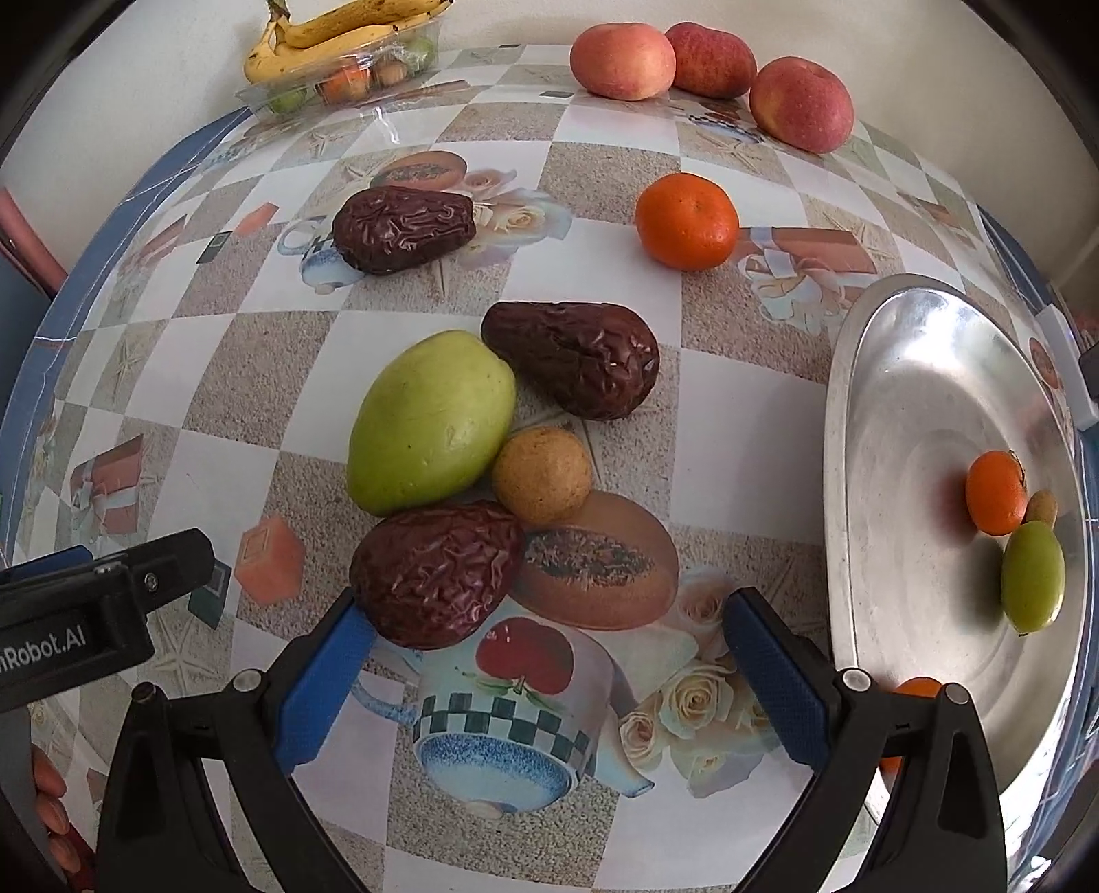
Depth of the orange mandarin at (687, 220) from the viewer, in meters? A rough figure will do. Around 0.12 m.
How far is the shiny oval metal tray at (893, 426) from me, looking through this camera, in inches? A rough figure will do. It's about 5 in away.
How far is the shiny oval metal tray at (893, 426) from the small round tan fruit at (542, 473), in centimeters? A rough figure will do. Best guess: 14 cm.
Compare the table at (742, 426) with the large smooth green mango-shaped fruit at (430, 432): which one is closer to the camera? That would be the large smooth green mango-shaped fruit.
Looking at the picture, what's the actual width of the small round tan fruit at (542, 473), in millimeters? roughly 25 mm
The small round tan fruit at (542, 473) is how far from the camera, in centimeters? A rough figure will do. Close to 10 cm.
